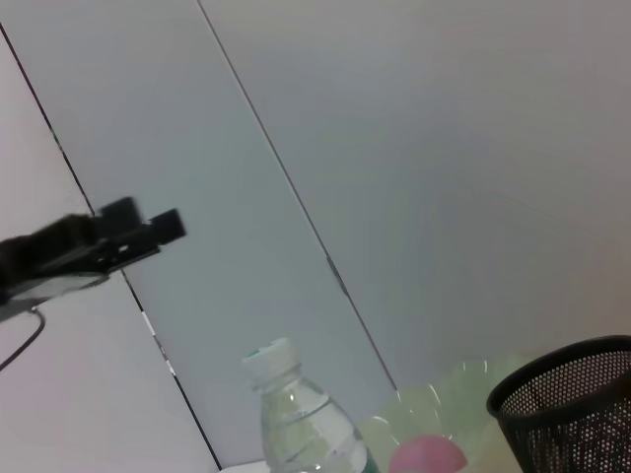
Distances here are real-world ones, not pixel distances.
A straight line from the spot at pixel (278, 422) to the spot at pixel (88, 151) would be 0.67 m long.
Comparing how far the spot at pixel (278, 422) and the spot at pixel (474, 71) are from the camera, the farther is the spot at pixel (474, 71).
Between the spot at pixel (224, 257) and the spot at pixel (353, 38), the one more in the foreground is the spot at pixel (353, 38).
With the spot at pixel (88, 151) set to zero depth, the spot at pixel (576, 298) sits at -0.39 m.
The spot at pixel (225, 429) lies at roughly 0.87 m from the camera.
